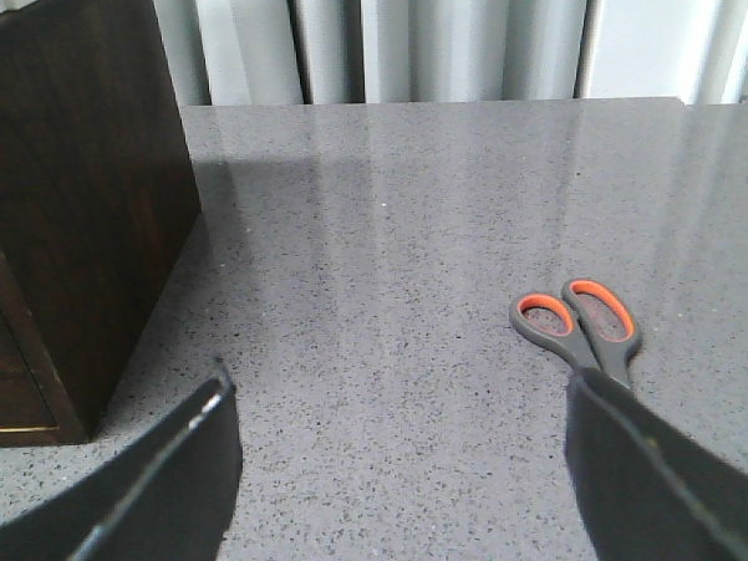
For the next grasp on the scissors, shift left or shift right?
=> To bring the tool in line with the scissors, nudge it right.
How far ahead of the fingertips is the scissors, measured along the gripper's pointing direction? Round it.
=> The forward distance from the fingertips along the gripper's axis to the scissors is 9 inches.
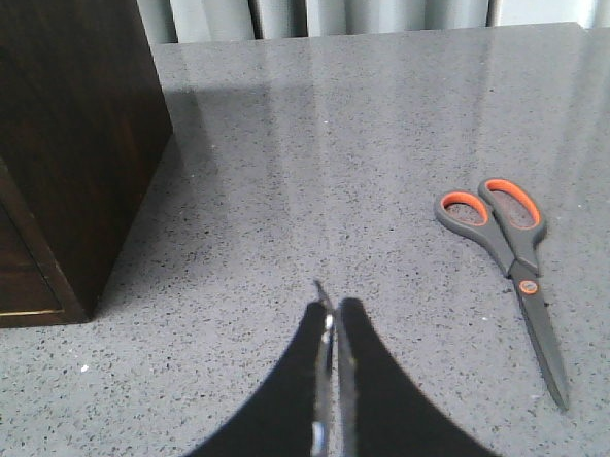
For the next grasp on the scissors at (509, 243), shift left or shift right?
=> To bring the tool in line with the scissors at (509, 243), nudge it right.
How far ahead of the fingertips is the scissors at (509, 243), measured along the gripper's pointing direction? Round it.
=> The forward distance from the fingertips along the gripper's axis to the scissors at (509, 243) is 9 inches.
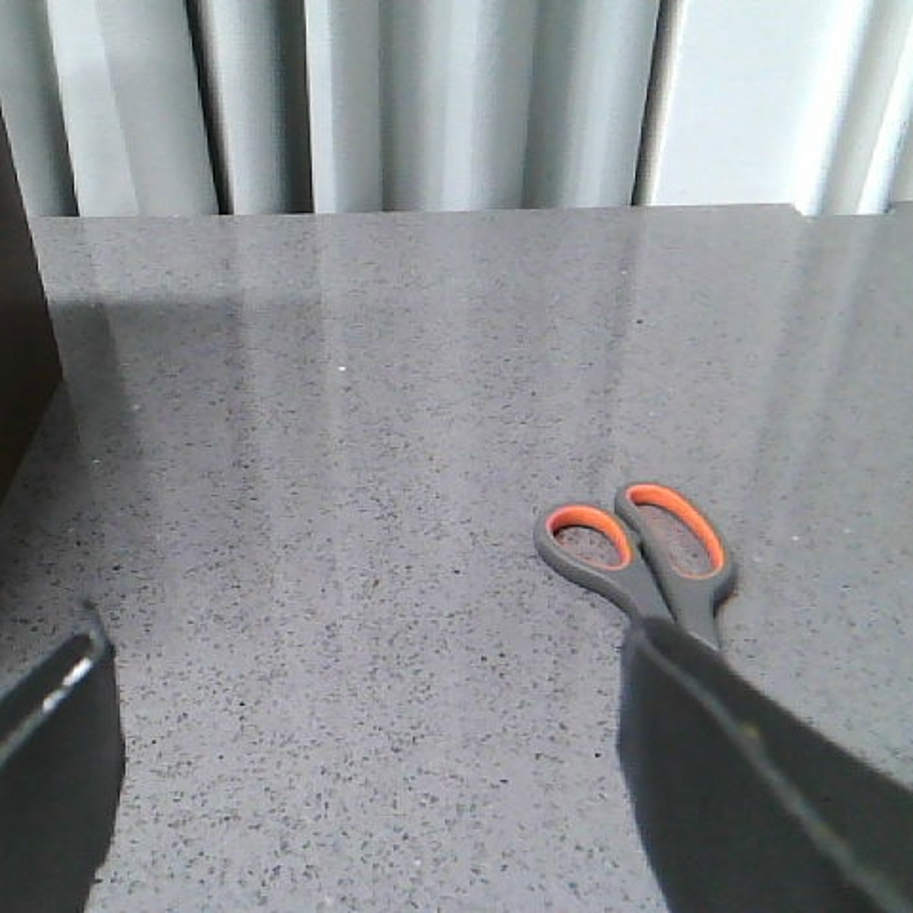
For the next grasp on the scissors, shift left or shift right?
=> To bring the tool in line with the scissors, nudge it right.
How far ahead of the fingertips is the scissors, measured along the gripper's pointing direction? Round it.
=> The forward distance from the fingertips along the gripper's axis to the scissors is 9 inches.
